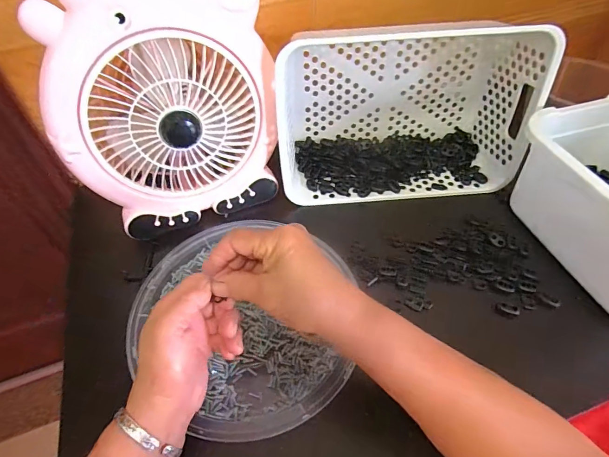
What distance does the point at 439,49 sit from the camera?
0.493m

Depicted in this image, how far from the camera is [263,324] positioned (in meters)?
0.384

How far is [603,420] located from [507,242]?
35.6 centimetres

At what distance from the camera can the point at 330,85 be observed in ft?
1.681

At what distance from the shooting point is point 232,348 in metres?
0.322

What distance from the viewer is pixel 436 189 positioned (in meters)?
0.518

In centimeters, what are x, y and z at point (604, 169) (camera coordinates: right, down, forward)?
(39.4, -7.8, 49.8)

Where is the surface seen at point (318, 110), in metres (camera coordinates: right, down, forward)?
(0.019, -0.168, 0.531)

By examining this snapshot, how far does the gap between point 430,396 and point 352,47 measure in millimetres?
418

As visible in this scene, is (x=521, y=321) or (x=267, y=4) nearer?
(x=521, y=321)

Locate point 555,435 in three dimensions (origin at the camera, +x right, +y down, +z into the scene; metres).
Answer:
(0.164, 0.135, 0.244)

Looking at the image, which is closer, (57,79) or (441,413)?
(441,413)

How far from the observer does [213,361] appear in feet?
1.172

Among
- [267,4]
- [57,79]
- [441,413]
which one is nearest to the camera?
[441,413]

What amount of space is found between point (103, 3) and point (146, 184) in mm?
184

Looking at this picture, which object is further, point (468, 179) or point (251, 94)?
point (468, 179)

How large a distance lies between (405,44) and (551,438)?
44.9 centimetres

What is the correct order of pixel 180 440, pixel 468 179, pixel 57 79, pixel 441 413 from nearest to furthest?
pixel 441 413, pixel 180 440, pixel 57 79, pixel 468 179

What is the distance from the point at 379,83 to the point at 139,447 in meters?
0.490

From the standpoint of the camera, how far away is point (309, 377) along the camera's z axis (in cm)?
35.1

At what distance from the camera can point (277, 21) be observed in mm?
476

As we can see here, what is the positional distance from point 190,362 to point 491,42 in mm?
524

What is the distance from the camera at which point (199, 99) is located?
0.389 m
